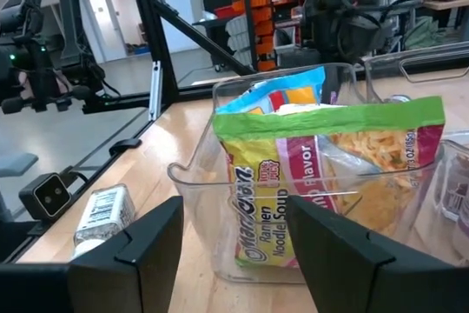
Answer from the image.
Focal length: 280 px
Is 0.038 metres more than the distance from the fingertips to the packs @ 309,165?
no
